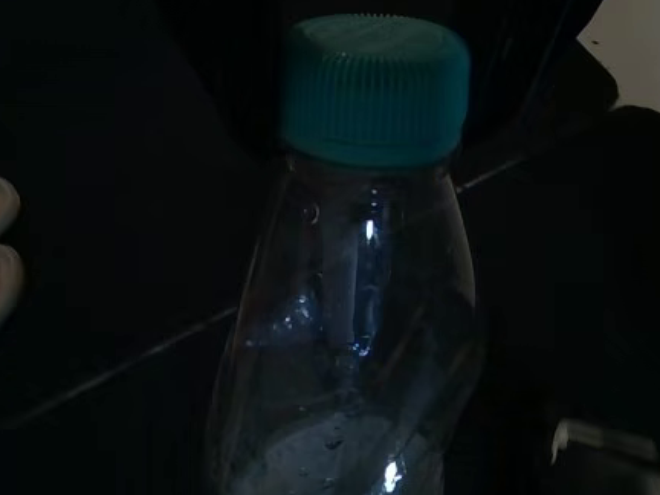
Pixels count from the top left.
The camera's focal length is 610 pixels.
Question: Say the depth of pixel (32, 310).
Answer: Looks like 48.0cm.

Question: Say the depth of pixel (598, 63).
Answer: Looks like 50.7cm.

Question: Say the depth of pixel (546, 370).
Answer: Looks like 41.6cm.

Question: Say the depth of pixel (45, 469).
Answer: Looks like 43.4cm.

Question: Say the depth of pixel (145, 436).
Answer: Looks like 43.5cm.

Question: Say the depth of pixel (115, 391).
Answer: Looks like 44.8cm.

